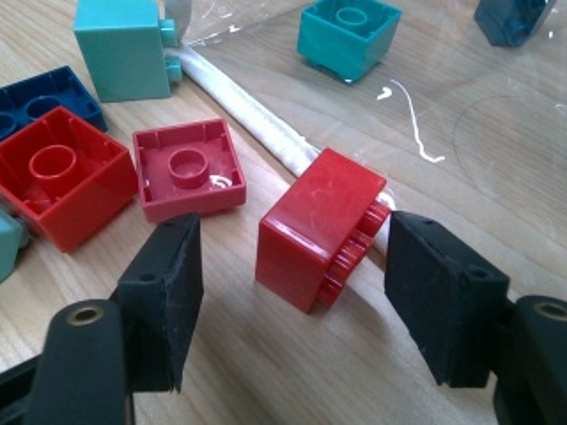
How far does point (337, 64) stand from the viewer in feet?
0.53

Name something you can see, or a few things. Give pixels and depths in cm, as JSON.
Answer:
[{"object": "red brick", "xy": [319, 229], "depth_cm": 9.2}, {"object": "teal brick", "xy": [348, 34], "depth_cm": 15.1}]

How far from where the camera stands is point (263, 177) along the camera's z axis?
0.14m

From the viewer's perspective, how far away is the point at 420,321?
0.08 meters

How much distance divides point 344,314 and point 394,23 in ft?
0.41

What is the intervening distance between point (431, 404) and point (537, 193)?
9.0 centimetres

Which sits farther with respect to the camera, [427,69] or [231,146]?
[427,69]

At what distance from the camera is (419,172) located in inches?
5.71

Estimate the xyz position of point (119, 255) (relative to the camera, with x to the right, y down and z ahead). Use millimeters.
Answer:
(-50, 13, 115)

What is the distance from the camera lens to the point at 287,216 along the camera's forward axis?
0.09 m

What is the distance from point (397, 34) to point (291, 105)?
8.0 centimetres

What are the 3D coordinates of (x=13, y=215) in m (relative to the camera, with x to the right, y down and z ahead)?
(-0.081, 0.001, 0.111)

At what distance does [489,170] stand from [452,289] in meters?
0.10

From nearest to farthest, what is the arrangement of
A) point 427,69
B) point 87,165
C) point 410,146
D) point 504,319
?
point 504,319, point 87,165, point 410,146, point 427,69

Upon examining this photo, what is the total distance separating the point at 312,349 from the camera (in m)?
0.10

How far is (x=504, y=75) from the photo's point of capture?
0.18m

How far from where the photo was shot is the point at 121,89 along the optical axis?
149 millimetres

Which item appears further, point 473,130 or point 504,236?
point 473,130
